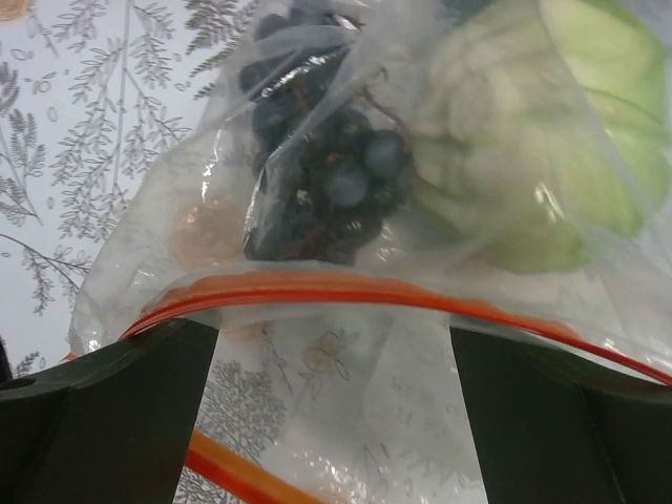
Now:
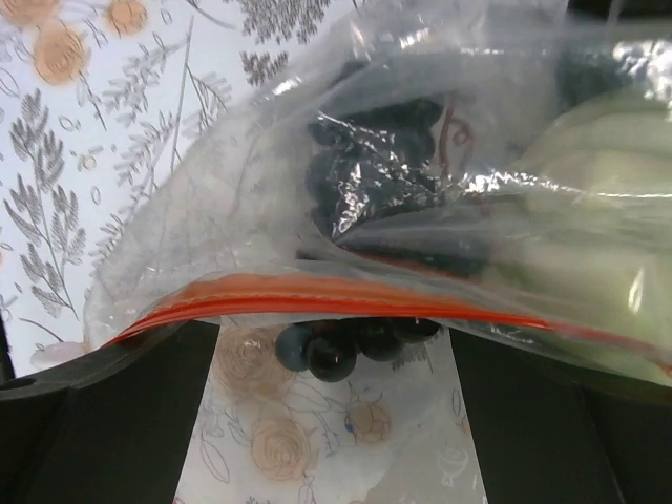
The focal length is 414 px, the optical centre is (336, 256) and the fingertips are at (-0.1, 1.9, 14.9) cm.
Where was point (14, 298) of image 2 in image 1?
out of view
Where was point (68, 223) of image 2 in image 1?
[27, 141]
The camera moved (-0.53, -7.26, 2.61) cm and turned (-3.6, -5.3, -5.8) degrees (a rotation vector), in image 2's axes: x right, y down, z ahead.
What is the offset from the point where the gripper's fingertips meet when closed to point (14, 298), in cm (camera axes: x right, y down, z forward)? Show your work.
Same point in image 1: out of view, so can't triangulate
Depth ≈ 19.5 cm
Right of the camera ≈ -15.4 cm
Down from the camera ≈ 2.0 cm
From the fingertips = (right, down, depth) - fingertips = (-15.4, 2.0, 19.5) - (-0.1, 1.9, 14.9) = (-15.3, 0.1, 4.6) cm
If I closed now, would that point be between the fingertips? no
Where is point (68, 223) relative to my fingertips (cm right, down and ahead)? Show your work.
Same point in image 1: (27, 141)
Lens distortion: small
With the camera's turn undone = (27, 141) rotated by (3.6, 5.3, 5.8) degrees = (91, 93)
Parallax in y = 93 - 223 = -130 px
Pixels from centre = 93 - 256 = -163 px
Depth = (focal length * move down - pixels from centre * move ahead) / parallax = (414 * (-7.26) - (-163) * 2.61) / (-130) = (-3005.64 - (-425.43)) / (-130) = -2580.21 / (-130) = 19.8 cm
Right of the camera ≈ -13.0 cm
Down from the camera ≈ -1.6 cm
From the fingertips = (right, down, depth) - fingertips = (-13.0, -1.6, 19.8) - (-0.1, 1.9, 14.9) = (-12.9, -3.5, 4.9) cm
If I closed now, would that point be between the fingertips? no
